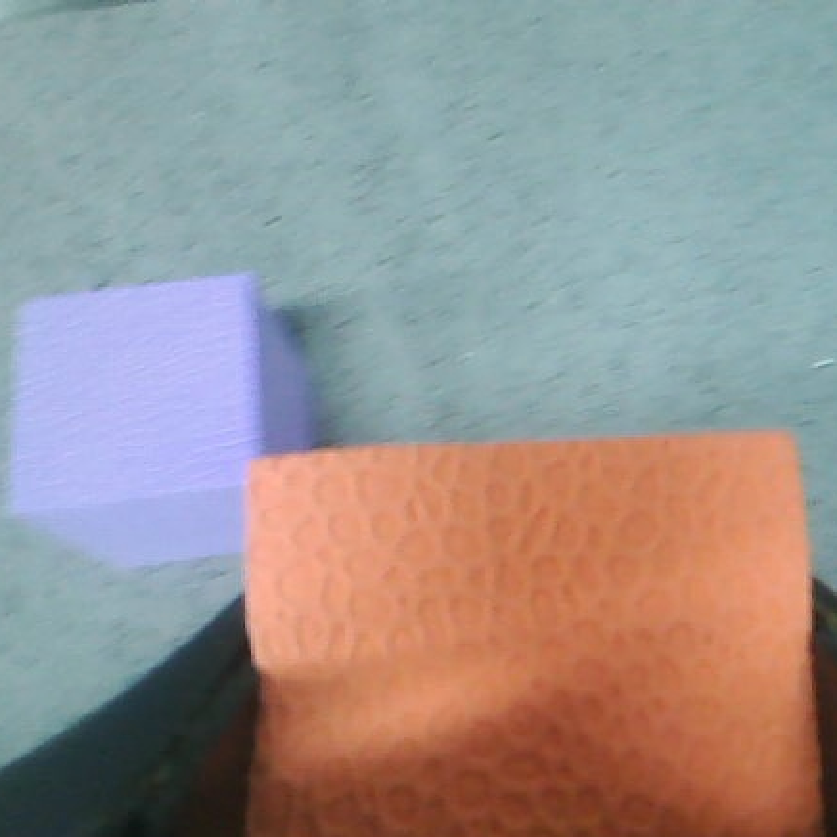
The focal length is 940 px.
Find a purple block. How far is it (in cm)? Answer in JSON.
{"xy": [154, 387], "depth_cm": 23.5}
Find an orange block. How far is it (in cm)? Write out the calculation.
Position in the image: (533, 656)
Edge pixels: (261, 676), (811, 676)
Size in pixels = 811 − 261 = 550 px
Physical size ≈ 5.5 cm
Distance = focal length × physical size / size in pixels = 940 × 5.5 / 550 = 9.4 cm
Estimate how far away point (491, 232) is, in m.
0.319
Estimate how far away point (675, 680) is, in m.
0.094
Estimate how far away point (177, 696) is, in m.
0.085
